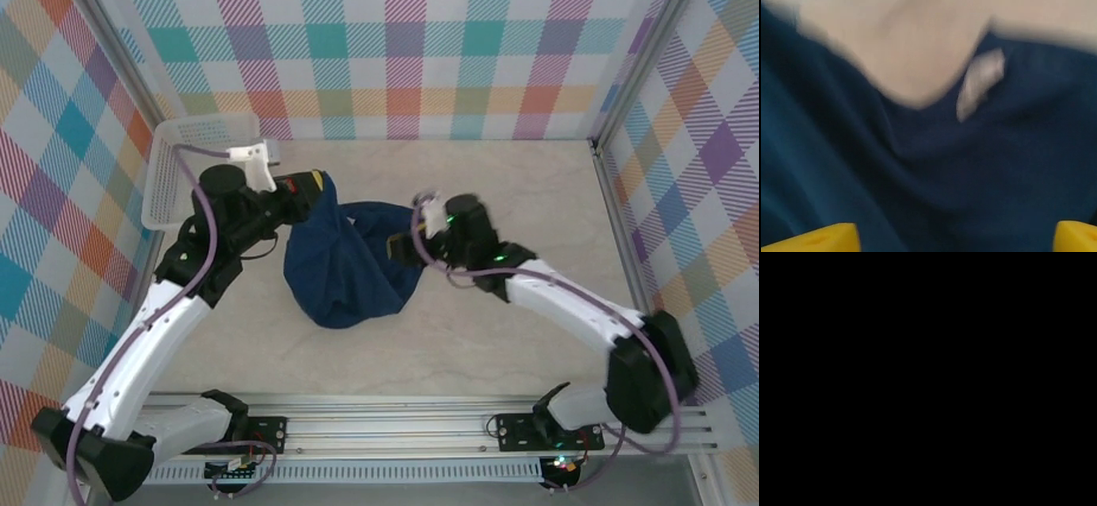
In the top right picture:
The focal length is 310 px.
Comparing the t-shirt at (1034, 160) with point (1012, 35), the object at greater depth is point (1012, 35).
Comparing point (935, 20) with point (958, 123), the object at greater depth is point (935, 20).
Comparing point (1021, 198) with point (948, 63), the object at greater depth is point (948, 63).
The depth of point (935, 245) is 10.3 inches.
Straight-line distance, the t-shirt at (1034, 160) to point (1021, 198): 1.6 inches.
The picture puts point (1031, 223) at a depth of 9.8 inches.
